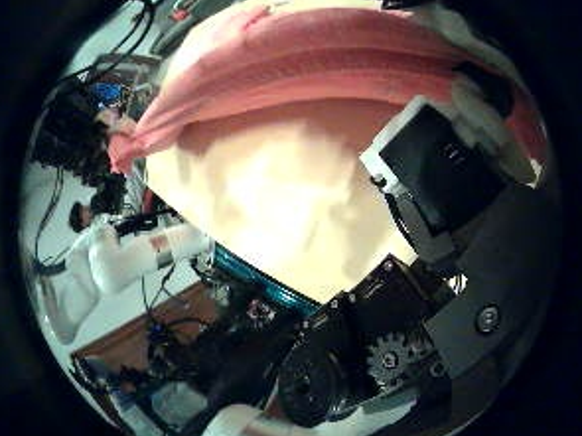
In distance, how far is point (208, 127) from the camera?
0.880ft

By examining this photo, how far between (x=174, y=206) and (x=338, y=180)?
463mm

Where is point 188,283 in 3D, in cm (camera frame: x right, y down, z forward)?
(-112.1, 71.6, 133.9)

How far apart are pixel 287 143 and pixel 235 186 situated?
125mm

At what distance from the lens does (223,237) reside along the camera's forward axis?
0.308 metres

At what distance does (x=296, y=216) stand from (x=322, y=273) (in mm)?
101

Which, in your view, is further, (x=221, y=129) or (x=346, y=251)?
(x=221, y=129)

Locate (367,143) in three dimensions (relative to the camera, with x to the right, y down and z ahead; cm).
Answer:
(9.9, -9.6, 16.6)

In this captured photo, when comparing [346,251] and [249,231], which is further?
[249,231]

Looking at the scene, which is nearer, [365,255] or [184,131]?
[365,255]

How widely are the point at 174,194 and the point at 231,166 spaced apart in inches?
10.39

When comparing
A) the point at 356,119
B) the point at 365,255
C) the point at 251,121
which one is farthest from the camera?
the point at 251,121

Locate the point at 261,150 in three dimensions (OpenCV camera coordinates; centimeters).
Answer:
(-4.9, -11.0, 22.9)

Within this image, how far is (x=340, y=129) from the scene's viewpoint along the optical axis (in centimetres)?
17.5

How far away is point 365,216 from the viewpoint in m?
0.186

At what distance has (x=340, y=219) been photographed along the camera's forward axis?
0.662ft

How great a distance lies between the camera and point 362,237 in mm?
194

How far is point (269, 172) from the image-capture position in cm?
23.1

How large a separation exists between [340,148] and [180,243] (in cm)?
39.7

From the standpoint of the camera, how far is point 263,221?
0.838 ft

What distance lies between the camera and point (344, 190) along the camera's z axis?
192mm

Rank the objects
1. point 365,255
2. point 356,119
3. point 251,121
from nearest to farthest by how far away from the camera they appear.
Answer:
1. point 356,119
2. point 365,255
3. point 251,121

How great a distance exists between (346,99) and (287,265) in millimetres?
275
